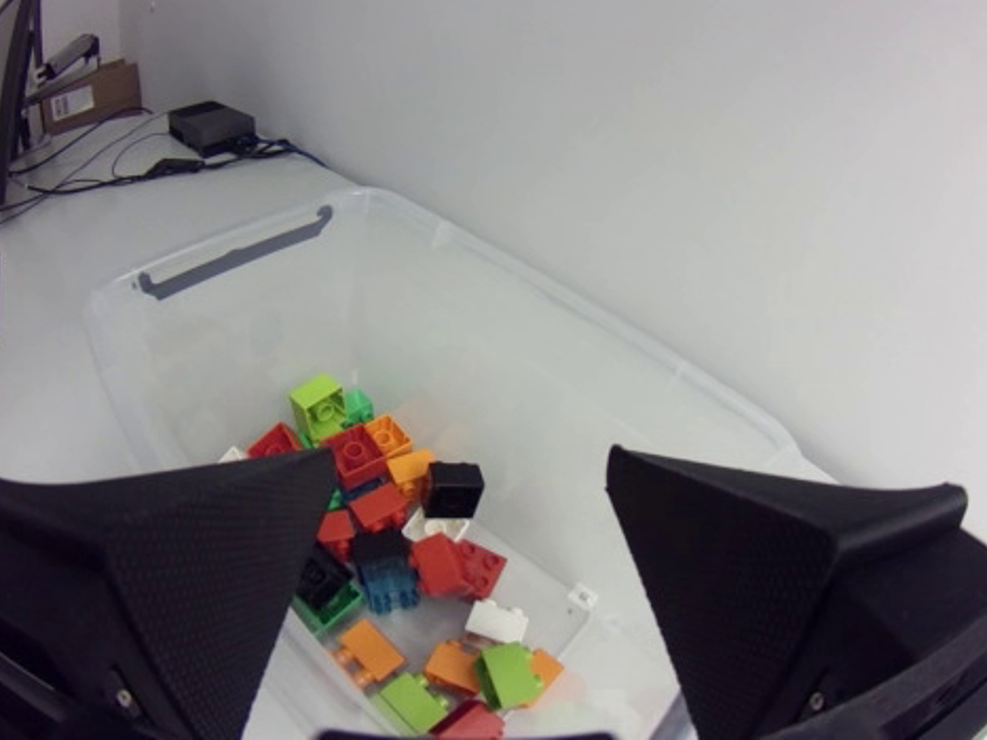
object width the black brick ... 3 cm
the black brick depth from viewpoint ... 27 cm
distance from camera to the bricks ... 26 cm
